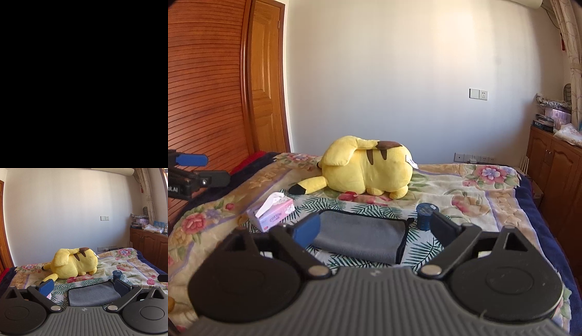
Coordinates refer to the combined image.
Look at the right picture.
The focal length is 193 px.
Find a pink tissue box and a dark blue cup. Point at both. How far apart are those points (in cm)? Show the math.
Pink tissue box: at (271, 213), depth ≈ 53.7 cm
Dark blue cup: at (424, 216), depth ≈ 52.7 cm
Gap in the image plane ≈ 47.0 cm
Depth gap = 53.7 - 52.7 = 1.0 cm
Straight-line distance = √(gap in the image plane² + depth gap²) = √(47.0² + 1.0²) = 47.0 cm
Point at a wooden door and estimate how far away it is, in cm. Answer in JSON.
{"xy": [266, 85], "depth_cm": 152.8}
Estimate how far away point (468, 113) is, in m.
1.48
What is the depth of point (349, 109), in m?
1.75
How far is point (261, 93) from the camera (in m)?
1.49
